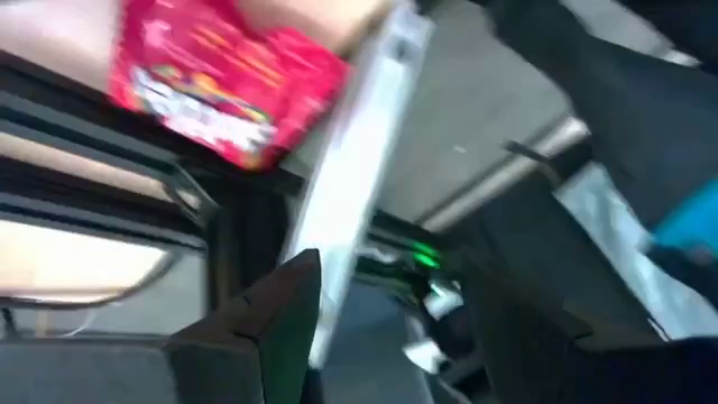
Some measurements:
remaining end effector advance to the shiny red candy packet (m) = 0.06
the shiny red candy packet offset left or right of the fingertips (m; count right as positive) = -0.06
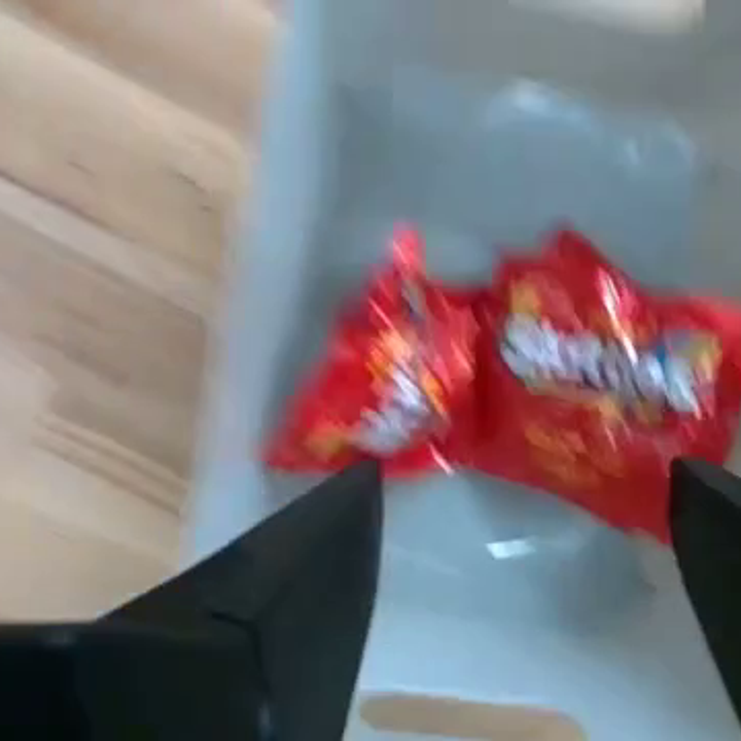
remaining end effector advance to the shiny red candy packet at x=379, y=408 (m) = 0.05
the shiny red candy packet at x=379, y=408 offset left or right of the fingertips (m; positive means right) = -0.03
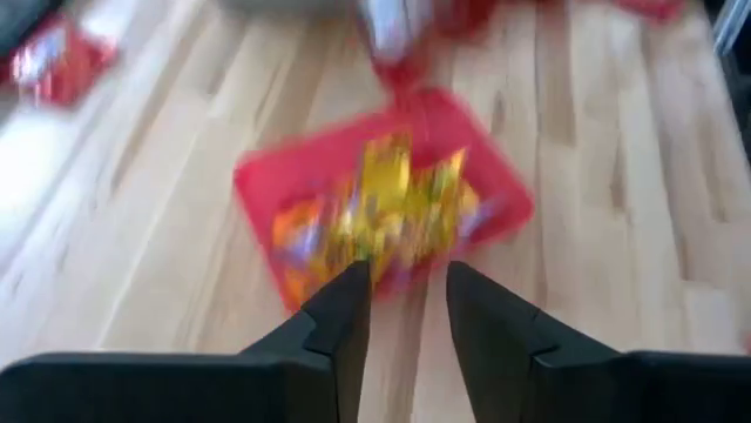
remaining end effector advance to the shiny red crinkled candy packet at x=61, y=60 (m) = 0.28
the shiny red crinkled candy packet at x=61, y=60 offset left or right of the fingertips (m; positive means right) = -0.31
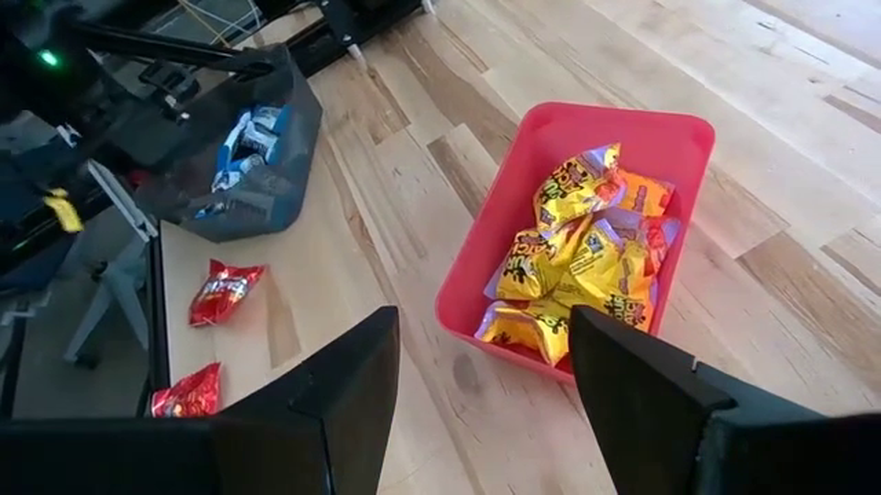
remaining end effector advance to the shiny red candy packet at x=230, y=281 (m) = 0.29
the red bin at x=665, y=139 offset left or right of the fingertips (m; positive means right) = +0.14
